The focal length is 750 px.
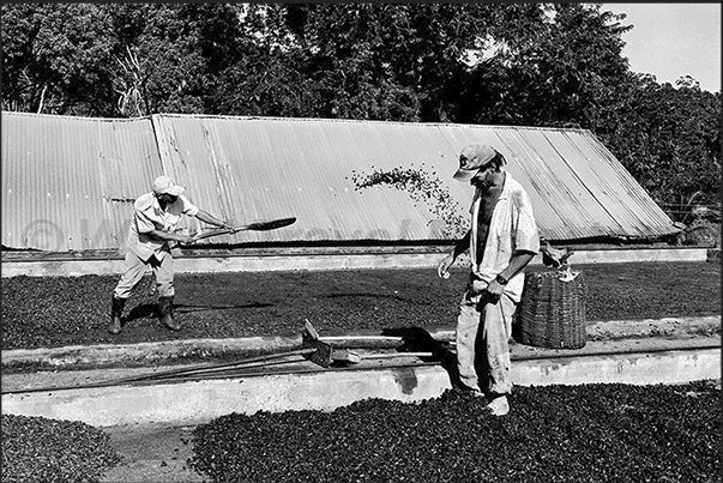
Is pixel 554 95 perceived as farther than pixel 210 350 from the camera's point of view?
Yes

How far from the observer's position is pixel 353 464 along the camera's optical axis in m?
4.46

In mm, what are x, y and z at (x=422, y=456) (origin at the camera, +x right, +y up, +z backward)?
(373, -1309, -4598)

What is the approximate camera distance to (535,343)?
23.3 feet

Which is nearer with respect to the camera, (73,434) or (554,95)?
(73,434)

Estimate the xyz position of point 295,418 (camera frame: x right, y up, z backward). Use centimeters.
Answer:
(-46, -123, -521)

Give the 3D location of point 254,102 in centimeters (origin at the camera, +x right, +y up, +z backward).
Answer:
(-294, 384, -2080)

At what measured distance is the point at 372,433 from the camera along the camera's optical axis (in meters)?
4.91

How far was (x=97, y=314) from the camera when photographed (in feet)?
26.8

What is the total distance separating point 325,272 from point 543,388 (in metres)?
6.40

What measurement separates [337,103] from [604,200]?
782cm

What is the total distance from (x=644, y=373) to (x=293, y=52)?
18842 millimetres

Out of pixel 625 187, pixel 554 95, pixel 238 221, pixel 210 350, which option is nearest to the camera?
pixel 210 350

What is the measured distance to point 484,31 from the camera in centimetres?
2156

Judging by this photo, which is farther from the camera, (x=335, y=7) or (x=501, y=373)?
(x=335, y=7)

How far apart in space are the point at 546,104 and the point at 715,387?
15.7 m

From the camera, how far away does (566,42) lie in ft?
65.3

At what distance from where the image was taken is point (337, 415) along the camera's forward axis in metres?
5.28

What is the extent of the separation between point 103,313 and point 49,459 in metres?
4.07

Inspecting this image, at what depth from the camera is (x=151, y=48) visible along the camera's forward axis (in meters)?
25.9

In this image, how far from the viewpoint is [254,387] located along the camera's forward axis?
5559mm

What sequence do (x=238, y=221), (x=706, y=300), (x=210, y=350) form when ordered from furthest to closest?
(x=238, y=221), (x=706, y=300), (x=210, y=350)

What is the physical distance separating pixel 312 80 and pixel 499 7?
221 inches
